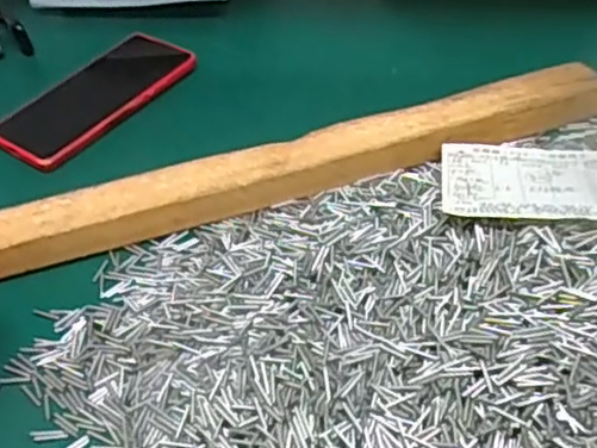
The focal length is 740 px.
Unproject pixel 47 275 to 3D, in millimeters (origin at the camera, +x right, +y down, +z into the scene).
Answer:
(-156, 32, 458)

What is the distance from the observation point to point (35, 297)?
17.68 inches

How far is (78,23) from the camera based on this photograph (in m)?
0.73

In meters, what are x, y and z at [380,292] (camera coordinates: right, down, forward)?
(0.046, 0.038, 0.419)

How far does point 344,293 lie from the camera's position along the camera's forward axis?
416 mm

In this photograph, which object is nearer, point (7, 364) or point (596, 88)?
point (7, 364)

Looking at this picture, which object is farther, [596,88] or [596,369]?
[596,88]

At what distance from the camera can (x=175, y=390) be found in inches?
15.23

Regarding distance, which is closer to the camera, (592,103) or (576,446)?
(576,446)

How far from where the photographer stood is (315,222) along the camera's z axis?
18.33 inches

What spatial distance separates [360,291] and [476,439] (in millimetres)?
101

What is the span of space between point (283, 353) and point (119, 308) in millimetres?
108

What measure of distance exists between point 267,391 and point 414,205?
0.15 meters

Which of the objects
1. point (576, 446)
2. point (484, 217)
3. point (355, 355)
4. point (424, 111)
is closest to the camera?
point (576, 446)

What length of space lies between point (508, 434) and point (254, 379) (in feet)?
0.41

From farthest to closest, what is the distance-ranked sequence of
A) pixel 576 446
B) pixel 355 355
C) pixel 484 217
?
1. pixel 484 217
2. pixel 355 355
3. pixel 576 446

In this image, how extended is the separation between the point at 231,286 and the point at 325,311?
58 millimetres

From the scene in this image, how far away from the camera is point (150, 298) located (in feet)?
1.43

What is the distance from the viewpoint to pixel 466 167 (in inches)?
18.51

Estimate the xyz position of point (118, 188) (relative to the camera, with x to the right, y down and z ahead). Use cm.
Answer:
(-11.7, -2.3, 48.0)

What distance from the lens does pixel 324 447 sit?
1.188 feet

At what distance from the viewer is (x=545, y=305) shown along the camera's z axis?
0.39m

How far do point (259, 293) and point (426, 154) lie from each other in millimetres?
152
